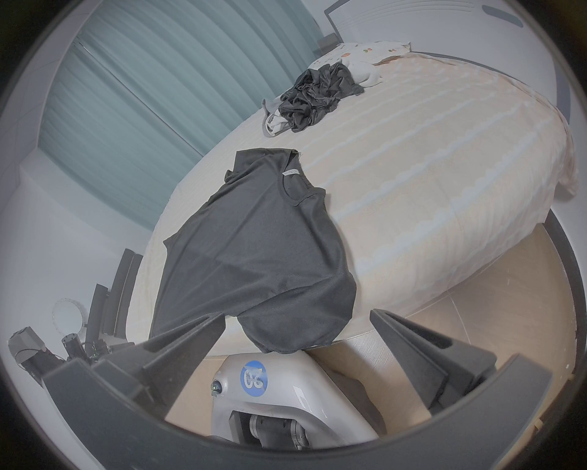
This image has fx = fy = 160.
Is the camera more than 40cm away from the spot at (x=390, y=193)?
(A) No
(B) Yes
(A)
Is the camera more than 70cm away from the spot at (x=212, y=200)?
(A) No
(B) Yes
(A)
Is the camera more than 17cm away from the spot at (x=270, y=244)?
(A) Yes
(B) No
(A)
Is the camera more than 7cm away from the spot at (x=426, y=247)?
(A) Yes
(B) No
(A)
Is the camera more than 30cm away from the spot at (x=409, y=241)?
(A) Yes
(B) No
(B)
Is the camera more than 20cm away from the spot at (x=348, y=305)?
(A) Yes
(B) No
(B)
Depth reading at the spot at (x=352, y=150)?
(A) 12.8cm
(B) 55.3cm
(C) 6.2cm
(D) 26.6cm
(D)
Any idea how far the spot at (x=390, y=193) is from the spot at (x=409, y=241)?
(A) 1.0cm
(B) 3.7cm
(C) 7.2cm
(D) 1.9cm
(C)
